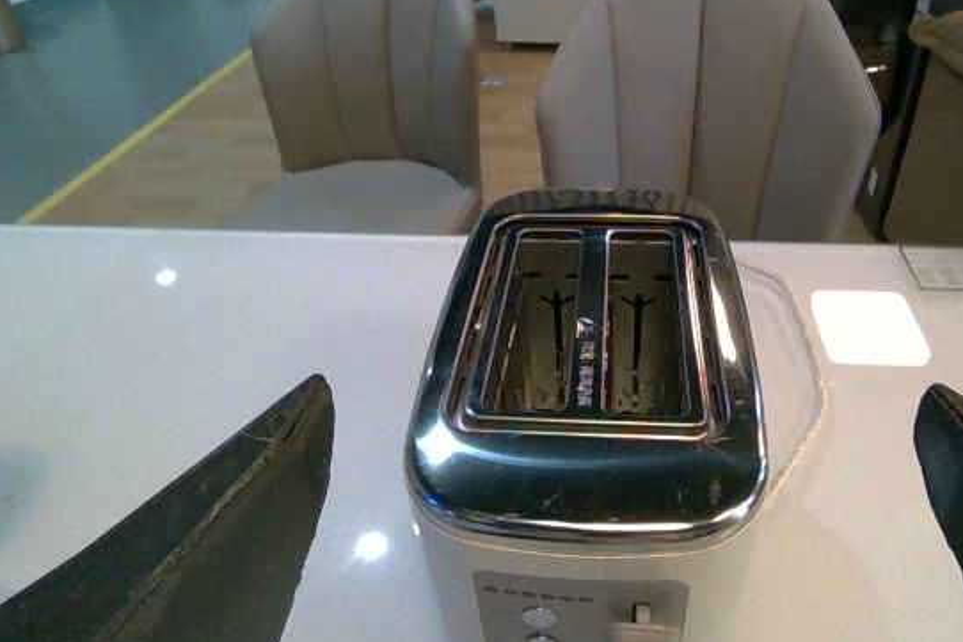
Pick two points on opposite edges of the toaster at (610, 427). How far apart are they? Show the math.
True size ≈ 14.8 cm
Endpoints: (411, 427), (763, 427)
Size in pixels = 763 - 411 = 352 px
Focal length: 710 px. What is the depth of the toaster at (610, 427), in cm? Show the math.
Depth = focal length · true size / size in pixels = 710 · 14.8 / 352 = 29.9 cm
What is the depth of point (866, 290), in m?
0.682
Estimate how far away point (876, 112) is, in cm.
100.0
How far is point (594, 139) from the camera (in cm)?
108.6
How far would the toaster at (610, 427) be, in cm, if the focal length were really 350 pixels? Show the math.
Depth = focal length · true size / size in pixels = 350 · 14.8 / 352 = 14.7 cm
